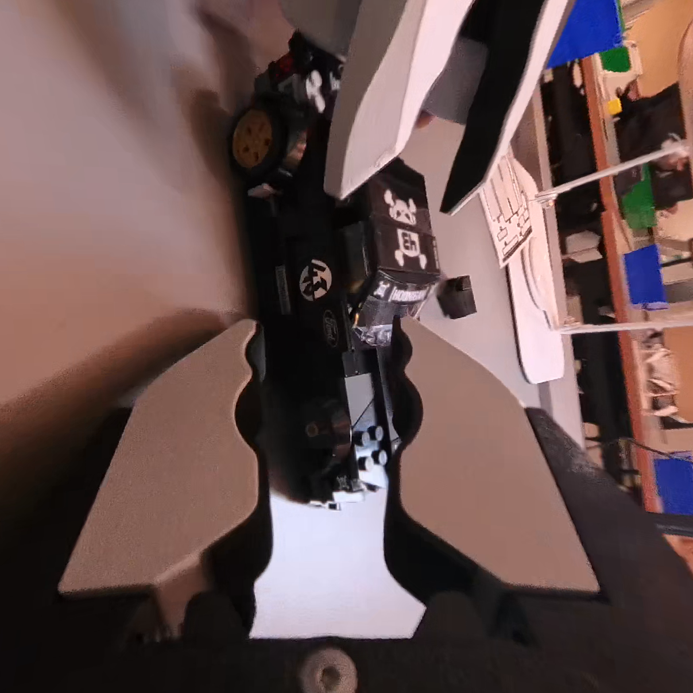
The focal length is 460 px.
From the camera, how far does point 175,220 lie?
0.445 feet

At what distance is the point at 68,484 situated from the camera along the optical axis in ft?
0.24

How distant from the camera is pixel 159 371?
0.408 feet

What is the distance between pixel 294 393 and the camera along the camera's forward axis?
0.16 m

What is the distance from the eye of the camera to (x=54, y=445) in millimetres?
101

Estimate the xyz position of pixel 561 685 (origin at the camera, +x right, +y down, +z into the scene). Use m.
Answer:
(0.022, 0.036, 0.049)

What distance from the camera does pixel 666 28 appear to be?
176.4 centimetres

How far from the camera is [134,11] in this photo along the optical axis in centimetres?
13.4

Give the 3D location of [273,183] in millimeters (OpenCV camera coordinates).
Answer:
(-25, -53, 151)

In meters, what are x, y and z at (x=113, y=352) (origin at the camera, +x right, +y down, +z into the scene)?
(-0.059, 0.002, 0.115)

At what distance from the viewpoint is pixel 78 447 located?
10.4 cm

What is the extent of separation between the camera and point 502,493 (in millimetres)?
76
